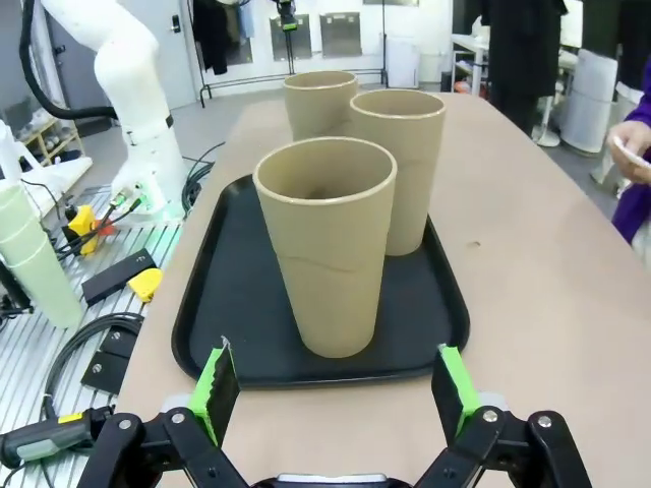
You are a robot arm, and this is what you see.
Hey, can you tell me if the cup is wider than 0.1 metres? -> Nope.
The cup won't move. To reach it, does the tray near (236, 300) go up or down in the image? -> up
